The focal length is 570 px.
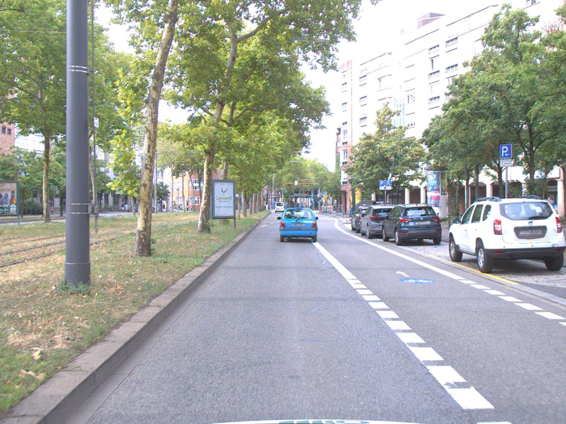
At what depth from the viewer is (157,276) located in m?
10.3

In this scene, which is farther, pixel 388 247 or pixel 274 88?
pixel 274 88

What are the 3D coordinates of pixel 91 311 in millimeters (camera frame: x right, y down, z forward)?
(-2262, 1128, 6814)

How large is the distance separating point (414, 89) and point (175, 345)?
64.7m

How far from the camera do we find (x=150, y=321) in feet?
22.3

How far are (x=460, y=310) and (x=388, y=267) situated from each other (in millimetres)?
5731

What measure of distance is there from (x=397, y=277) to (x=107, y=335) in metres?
7.56

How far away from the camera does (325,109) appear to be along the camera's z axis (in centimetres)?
3366

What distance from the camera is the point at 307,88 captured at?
111ft

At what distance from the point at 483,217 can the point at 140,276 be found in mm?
7990

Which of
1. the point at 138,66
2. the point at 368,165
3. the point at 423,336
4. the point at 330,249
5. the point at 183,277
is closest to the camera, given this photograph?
the point at 423,336

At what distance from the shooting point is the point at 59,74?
3470 centimetres

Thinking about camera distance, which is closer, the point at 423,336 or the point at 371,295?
the point at 423,336

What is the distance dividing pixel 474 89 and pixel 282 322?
1803 centimetres

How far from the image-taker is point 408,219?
70.7 ft

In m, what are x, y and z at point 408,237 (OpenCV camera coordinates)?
(4.74, 0.91, 21.55)

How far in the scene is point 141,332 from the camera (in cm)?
627

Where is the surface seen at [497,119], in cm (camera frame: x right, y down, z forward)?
(752, -310, 1983)

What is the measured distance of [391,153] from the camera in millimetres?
48411

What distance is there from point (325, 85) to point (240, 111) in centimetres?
599

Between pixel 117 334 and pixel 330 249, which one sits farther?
pixel 330 249

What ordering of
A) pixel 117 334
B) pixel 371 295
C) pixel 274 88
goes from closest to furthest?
pixel 117 334 < pixel 371 295 < pixel 274 88

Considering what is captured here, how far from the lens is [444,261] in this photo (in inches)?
619
